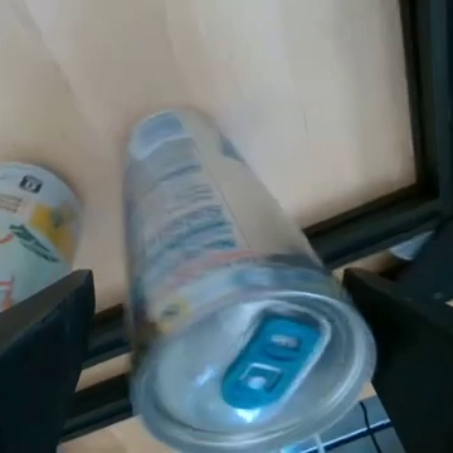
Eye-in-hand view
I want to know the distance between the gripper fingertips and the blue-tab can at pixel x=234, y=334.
2.0 cm
